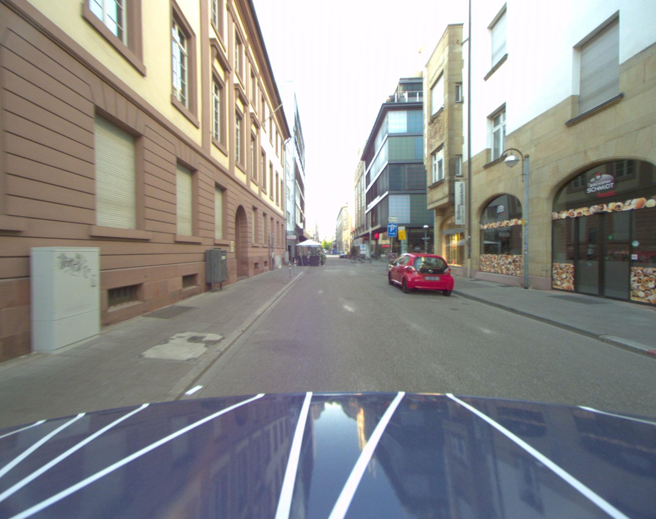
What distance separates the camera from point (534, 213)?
9812 mm

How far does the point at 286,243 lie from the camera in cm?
2870

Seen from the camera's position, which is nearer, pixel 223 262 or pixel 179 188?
pixel 179 188

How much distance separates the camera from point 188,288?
8.12 meters

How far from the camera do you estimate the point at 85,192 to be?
4419mm

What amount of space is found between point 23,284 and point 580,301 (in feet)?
40.1

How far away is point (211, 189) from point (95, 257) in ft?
18.4

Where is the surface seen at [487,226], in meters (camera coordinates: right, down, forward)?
(7.15, -1.49, 12.88)

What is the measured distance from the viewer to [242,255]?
14329mm

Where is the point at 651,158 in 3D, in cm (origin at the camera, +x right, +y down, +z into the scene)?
(703, -220, 643)

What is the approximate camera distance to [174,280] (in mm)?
7091

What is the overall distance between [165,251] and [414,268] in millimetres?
7759

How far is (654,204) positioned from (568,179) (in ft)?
7.22

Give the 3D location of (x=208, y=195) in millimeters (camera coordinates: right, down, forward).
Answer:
(-4255, -2245, 9330)

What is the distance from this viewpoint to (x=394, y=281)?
37.2 feet

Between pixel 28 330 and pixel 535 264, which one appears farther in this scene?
pixel 535 264

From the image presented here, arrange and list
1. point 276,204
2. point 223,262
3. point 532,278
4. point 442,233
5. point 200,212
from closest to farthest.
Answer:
point 200,212 < point 223,262 < point 532,278 < point 442,233 < point 276,204

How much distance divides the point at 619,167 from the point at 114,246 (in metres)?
12.5

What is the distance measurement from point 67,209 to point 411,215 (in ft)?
95.5

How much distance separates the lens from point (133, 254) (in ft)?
18.3

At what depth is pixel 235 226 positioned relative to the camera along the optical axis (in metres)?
14.1

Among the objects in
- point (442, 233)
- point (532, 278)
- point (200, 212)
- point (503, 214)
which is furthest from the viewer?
point (442, 233)
